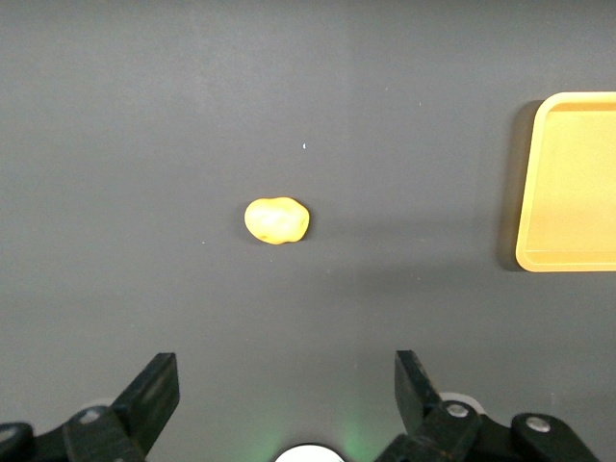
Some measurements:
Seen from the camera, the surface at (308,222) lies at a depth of 553 mm.
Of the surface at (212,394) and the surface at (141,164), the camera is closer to the surface at (141,164).
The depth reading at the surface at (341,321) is 629 mm.
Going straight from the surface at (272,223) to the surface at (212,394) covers 353 mm.
